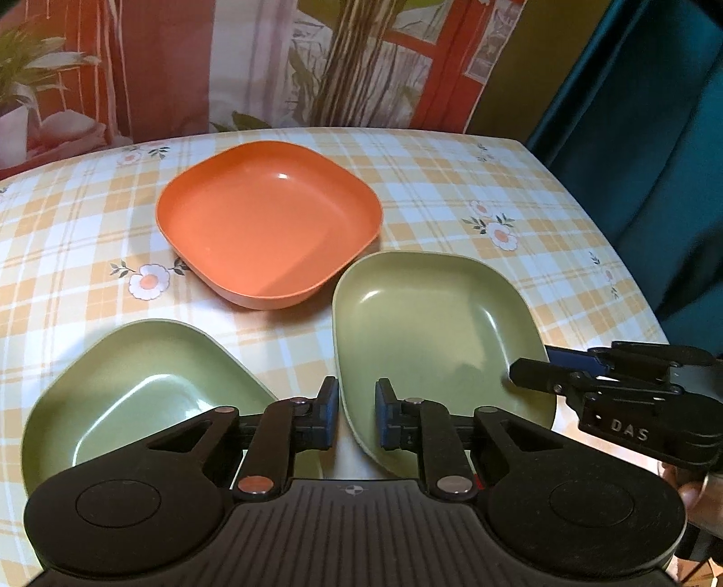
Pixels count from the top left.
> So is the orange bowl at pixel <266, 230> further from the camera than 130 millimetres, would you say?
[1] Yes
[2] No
1
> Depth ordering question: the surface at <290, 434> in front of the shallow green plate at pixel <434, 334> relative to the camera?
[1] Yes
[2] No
1
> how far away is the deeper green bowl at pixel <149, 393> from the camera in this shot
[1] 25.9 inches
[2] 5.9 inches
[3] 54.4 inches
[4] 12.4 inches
2
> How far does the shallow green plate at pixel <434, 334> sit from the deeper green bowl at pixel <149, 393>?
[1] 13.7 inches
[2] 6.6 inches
2
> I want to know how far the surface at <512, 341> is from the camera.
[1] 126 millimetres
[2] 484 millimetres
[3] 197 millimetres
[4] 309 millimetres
3
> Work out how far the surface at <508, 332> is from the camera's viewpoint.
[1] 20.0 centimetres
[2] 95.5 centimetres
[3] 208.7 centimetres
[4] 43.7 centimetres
1
